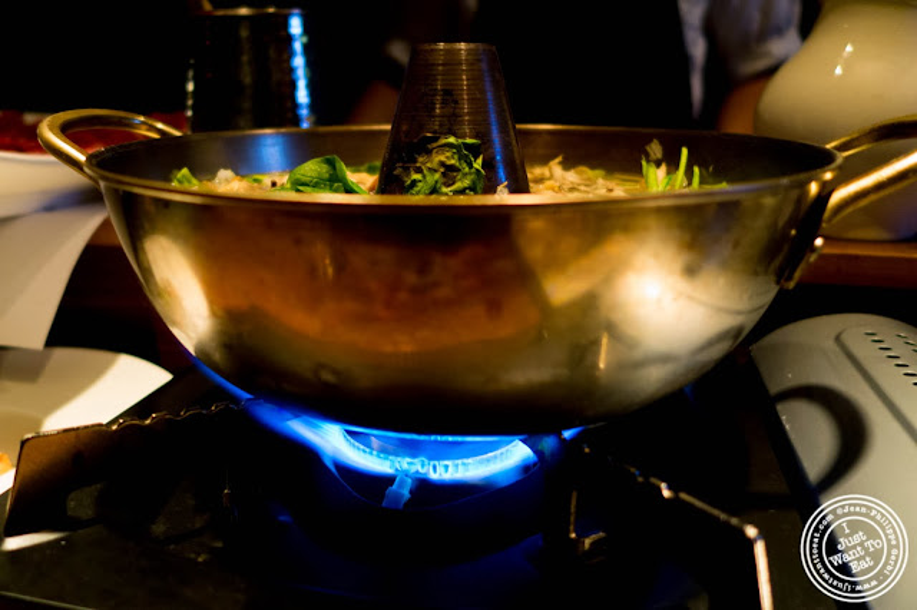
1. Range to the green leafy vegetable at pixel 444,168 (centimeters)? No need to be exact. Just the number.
34
